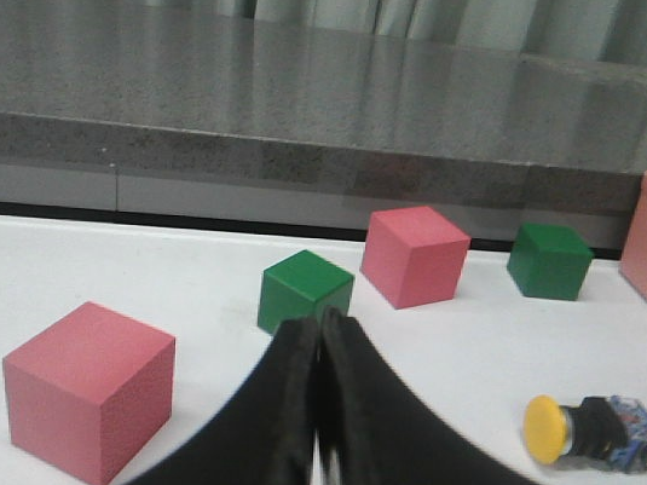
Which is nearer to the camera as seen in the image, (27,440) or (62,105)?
(27,440)

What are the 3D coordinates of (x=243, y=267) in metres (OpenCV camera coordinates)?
(-0.069, 0.022, 0.509)

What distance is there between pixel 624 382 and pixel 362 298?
0.204m

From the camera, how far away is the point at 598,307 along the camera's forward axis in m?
0.531

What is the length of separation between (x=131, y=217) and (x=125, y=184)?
0.113 feet

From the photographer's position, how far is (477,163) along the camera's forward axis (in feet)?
1.774

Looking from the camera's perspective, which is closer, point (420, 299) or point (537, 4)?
point (420, 299)

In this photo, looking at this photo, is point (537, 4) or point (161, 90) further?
point (537, 4)

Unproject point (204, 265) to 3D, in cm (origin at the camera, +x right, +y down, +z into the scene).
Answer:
(-10.0, 1.9, 50.3)

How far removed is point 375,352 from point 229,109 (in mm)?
497

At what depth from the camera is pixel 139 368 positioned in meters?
0.305

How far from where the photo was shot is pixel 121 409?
301 millimetres

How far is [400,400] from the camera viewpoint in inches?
3.38

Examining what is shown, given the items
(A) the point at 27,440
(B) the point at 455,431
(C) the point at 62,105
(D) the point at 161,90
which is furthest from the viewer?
(D) the point at 161,90

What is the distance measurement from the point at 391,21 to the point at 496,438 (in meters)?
0.868

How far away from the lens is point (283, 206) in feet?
1.812

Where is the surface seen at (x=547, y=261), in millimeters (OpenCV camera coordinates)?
(192, 16, 514)

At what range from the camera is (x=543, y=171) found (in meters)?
0.549

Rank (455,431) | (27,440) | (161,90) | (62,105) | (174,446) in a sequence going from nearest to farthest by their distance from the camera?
(455,431) → (27,440) → (174,446) → (62,105) → (161,90)

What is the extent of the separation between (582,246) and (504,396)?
0.177m

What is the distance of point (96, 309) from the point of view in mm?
337

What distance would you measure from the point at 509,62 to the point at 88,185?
773 mm

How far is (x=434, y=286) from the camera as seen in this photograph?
0.493 m
